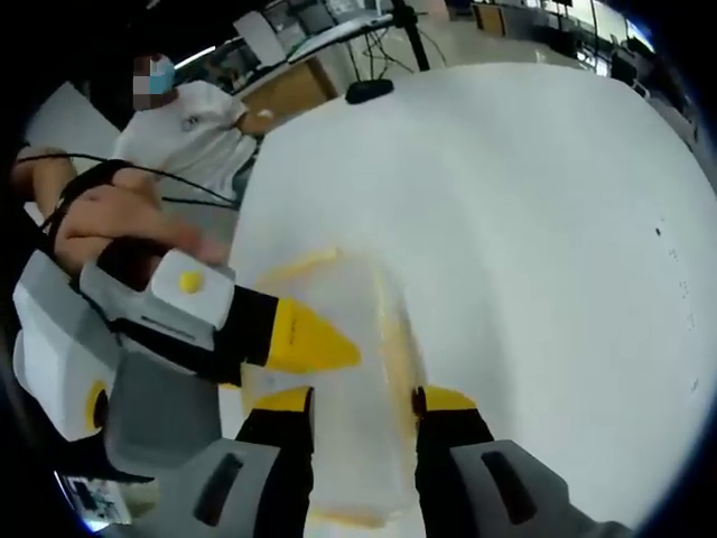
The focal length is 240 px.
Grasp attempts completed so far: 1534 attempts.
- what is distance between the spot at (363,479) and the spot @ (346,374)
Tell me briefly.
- Just about 10.2 centimetres.
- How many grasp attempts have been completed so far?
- 1534 attempts
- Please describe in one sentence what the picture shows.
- A wide-angle view shows gripper jaws with yellow tips over a translucent, yellow-edged object on a white table, with another yellow-tipped device at the left and a person in a white shirt and face mask seated in the background.
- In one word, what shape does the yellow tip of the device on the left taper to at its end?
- Point
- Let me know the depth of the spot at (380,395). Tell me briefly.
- Maybe 17.8 centimetres.
